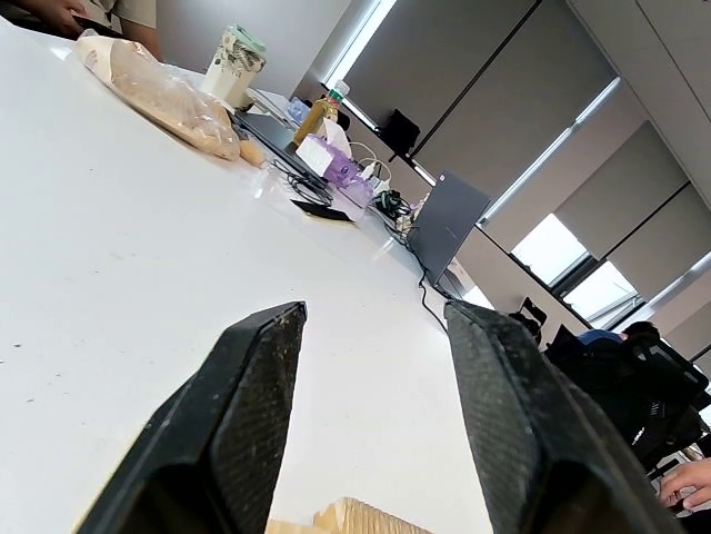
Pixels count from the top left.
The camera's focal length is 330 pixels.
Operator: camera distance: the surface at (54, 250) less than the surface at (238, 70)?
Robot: Yes
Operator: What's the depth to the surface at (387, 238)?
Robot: 0.875 m
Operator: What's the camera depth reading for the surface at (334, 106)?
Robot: 0.855 m
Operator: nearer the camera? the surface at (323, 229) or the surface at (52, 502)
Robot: The surface at (52, 502)
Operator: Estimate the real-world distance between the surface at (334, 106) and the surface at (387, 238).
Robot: 0.358 m
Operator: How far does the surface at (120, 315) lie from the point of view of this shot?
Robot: 0.187 m
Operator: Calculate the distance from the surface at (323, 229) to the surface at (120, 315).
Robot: 0.396 m
